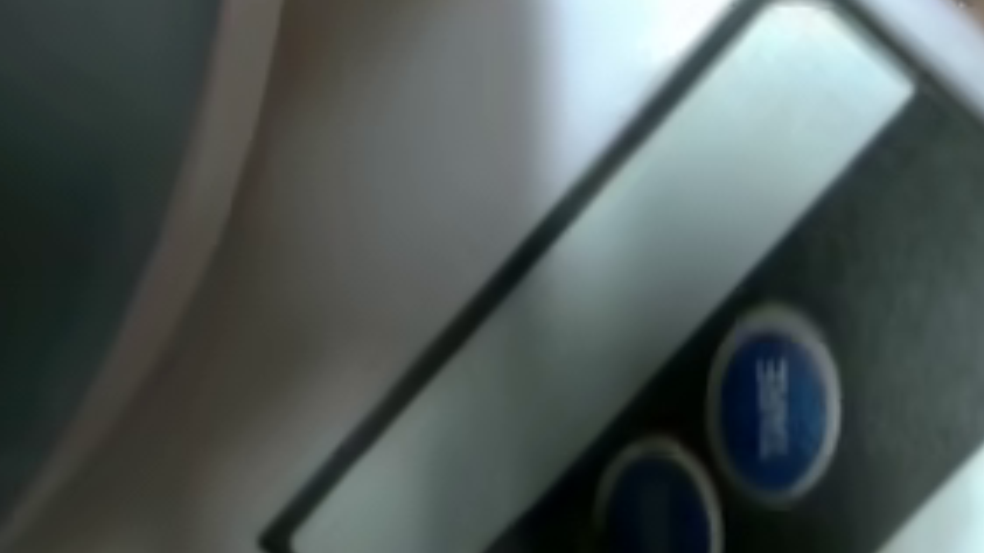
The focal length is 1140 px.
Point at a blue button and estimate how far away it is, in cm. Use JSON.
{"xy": [772, 379], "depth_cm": 9.3}
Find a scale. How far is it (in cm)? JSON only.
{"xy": [649, 117], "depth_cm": 9.3}
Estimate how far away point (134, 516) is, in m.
0.099
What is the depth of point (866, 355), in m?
0.092
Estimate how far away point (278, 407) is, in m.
0.097
